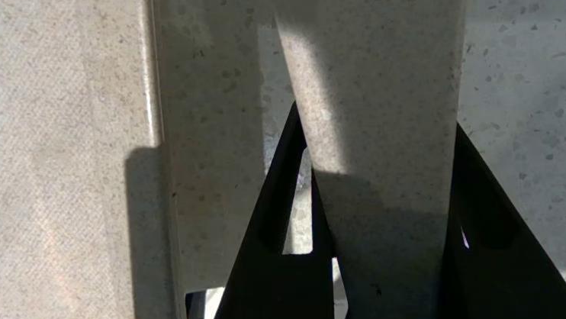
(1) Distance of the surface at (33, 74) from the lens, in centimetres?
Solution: 15.1
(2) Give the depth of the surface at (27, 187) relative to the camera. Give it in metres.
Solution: 0.168
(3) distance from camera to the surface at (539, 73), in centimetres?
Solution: 14.7
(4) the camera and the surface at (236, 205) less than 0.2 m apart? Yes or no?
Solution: yes
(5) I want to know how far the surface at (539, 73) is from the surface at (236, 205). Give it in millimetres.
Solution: 106
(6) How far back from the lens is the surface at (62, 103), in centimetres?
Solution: 15.5
